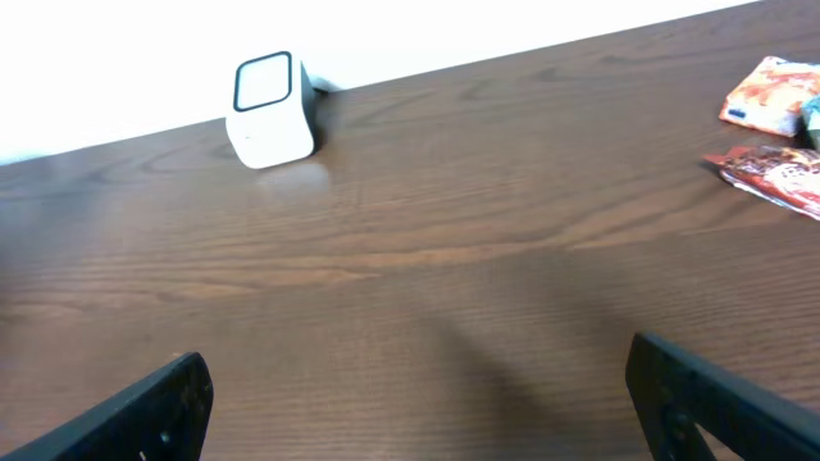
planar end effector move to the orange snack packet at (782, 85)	Right: 29.4 cm, up: 3.9 cm.
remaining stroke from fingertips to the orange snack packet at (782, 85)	27.3 cm.
